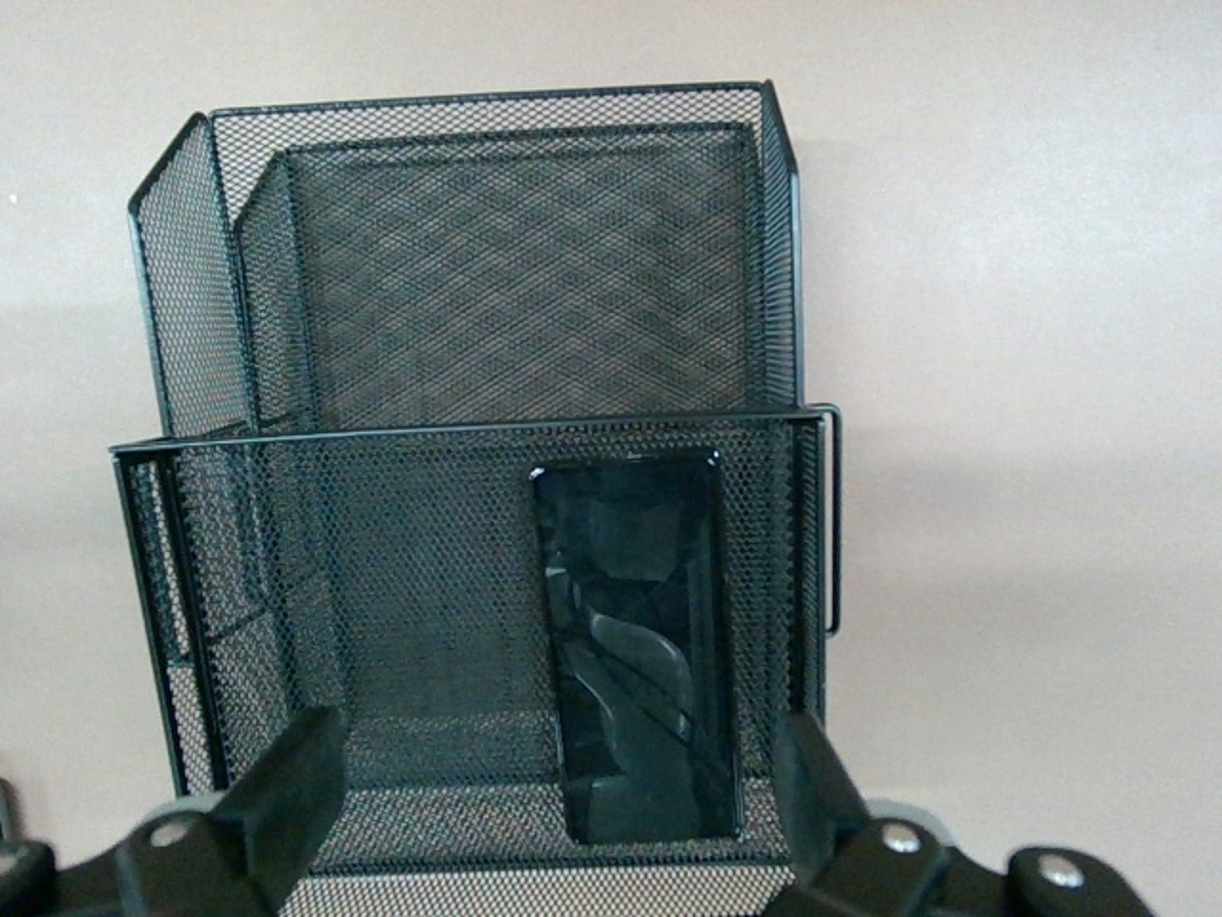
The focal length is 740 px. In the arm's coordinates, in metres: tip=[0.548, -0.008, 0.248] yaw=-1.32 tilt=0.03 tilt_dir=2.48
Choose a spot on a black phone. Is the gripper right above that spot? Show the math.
Black phone: at (631, 526)
Going straight down, the gripper lands at: (591, 581)
Error right in the picture ≈ 0.014 m
Error up in the picture ≈ 0.020 m
Picture right, in the arm's axes = (cos(yaw), sin(yaw)) = (cos(-1.32), sin(-1.32)) = (0.248, -0.969)
Picture up, in the arm's axes = (-sin(yaw), cos(yaw)) = (0.969, 0.248)
Move = error right × picture right + error up × picture up = 0.014 × (0.248, -0.969) + 0.020 × (0.969, 0.248) = (0.023, -0.009) m
New position = tip + move = (0.548, -0.008) + (0.023, -0.009) = (0.571, -0.017) m
Length of the move = √(0.023² + (-0.009)²) = 0.025 m
Lined up (within 0.02 m)? 0.025 ≥ 0.02, so no
